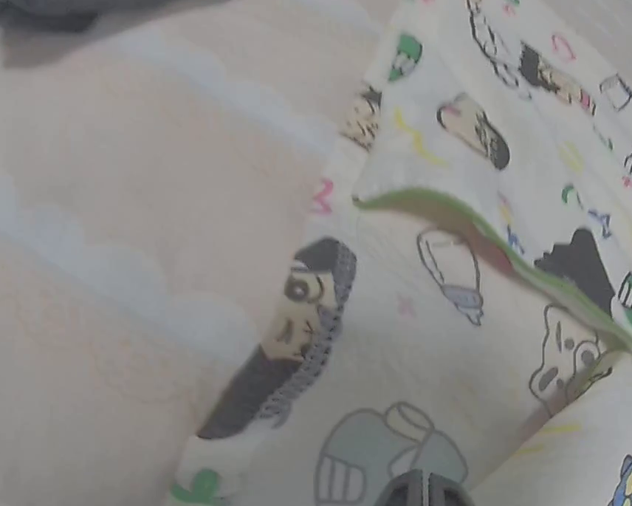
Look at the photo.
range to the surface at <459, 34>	0.172 metres
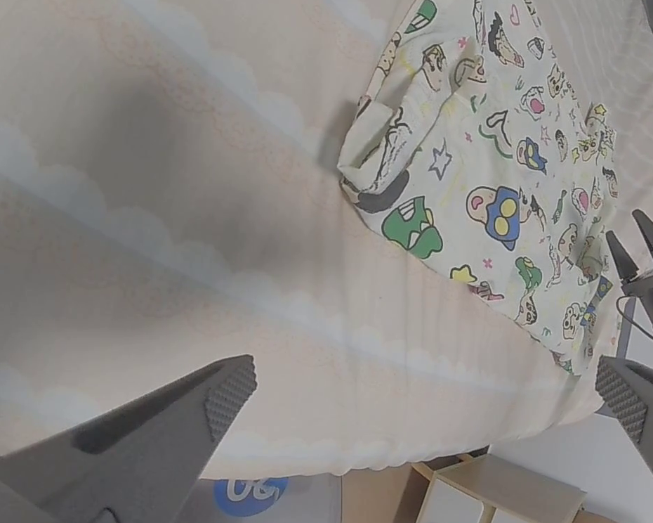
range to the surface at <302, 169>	0.180 metres
